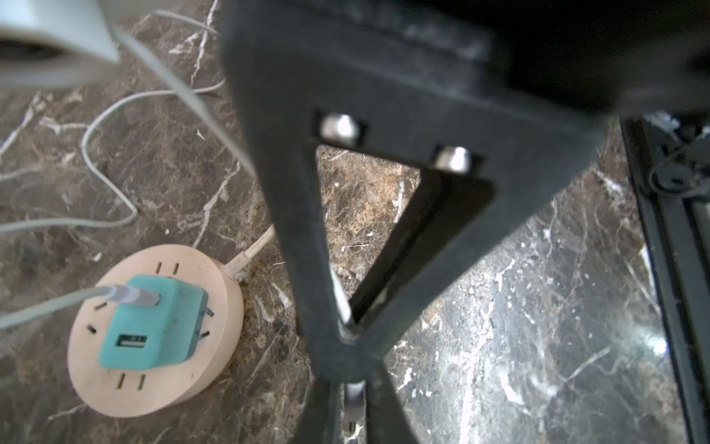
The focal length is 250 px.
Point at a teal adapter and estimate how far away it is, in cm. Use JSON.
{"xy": [151, 338], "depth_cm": 11.8}
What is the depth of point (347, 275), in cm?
20.9
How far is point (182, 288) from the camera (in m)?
0.13
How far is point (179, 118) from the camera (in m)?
0.27
